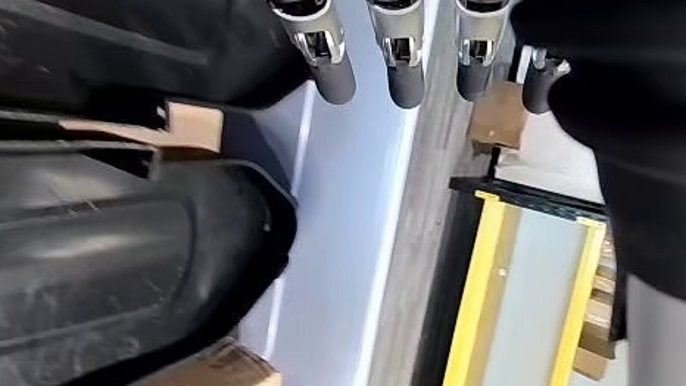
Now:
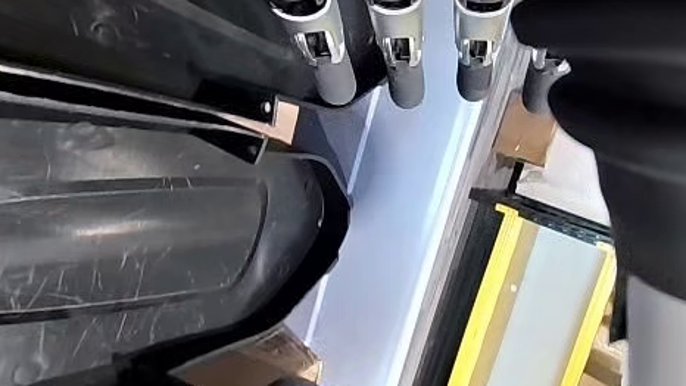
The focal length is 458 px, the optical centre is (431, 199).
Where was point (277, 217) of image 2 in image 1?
[212, 228]
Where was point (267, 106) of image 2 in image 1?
[162, 114]
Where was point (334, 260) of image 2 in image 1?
[285, 263]
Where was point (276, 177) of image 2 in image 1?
[201, 188]
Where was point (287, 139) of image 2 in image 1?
[211, 146]
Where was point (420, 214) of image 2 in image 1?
[369, 209]
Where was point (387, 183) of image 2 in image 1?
[333, 180]
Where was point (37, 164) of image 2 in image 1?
out of view
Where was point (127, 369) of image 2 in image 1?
out of view
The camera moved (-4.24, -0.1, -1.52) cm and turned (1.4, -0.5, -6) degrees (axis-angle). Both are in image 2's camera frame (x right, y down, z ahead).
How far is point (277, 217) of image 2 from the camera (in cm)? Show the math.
Same point in image 1: (212, 228)
Lens distortion: small
Corrected for the turn = (212, 228) rotated by (-1.4, 0.5, 6) degrees = (214, 216)
Disparity in x = 214 - 277 = -63 px
Pixels from centre = 214 - 431 = -217 px
Depth = (focal length * move right - pixels from centre * move ahead) / disparity = (458 * (-4.24) - (-217) * (-1.52)) / (-63) = (-1941.92 - 329.84) / (-63) = -2271.76 / (-63) = 36.1 cm
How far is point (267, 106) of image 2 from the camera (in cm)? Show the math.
Same point in image 1: (162, 114)
Lens distortion: small
Corrected for the turn = (162, 114) rotated by (-1.4, 0.5, 6) degrees = (178, 99)
Disparity in x = 178 - 267 = -89 px
Pixels from centre = 178 - 431 = -253 px
Depth = (focal length * move right - pixels from centre * move ahead) / disparity = (458 * (-4.24) - (-253) * (-1.52)) / (-89) = (-1941.92 - 384.56) / (-89) = -2326.48 / (-89) = 26.1 cm
